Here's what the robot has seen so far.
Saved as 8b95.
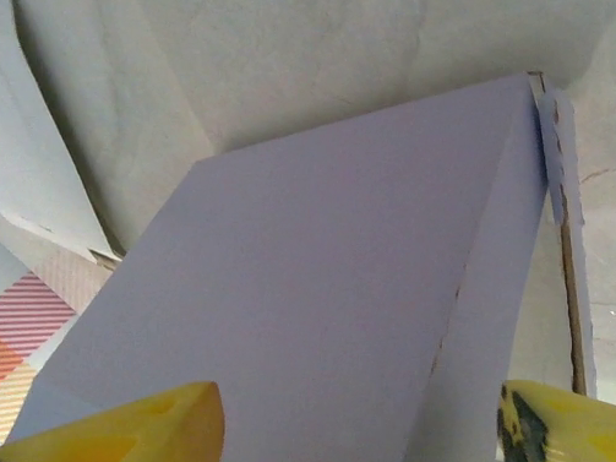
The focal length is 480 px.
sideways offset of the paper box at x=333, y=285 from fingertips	6 mm left
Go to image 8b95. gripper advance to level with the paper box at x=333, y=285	46 mm
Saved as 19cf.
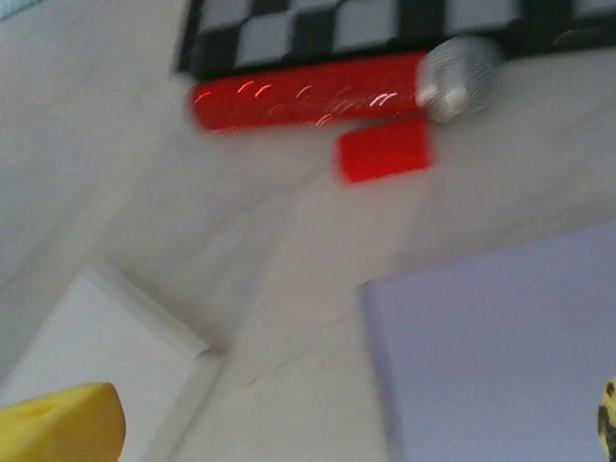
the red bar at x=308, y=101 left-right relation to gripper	left
